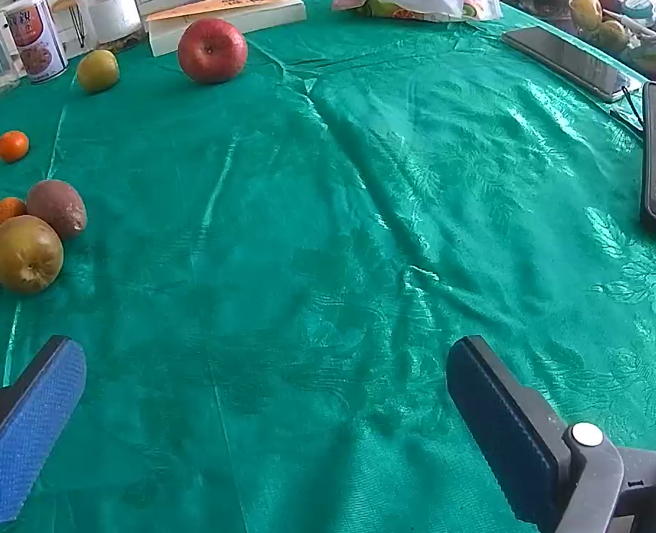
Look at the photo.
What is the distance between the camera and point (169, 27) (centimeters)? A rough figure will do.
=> Around 48 cm.
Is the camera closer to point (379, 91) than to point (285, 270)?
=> No.
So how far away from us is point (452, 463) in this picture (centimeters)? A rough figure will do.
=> Around 17 cm.
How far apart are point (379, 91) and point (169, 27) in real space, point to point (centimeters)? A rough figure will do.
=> Around 31 cm.
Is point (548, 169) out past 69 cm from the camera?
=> No.
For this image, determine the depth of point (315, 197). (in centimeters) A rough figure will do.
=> Around 28 cm.
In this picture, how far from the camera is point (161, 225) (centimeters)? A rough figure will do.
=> Around 27 cm.
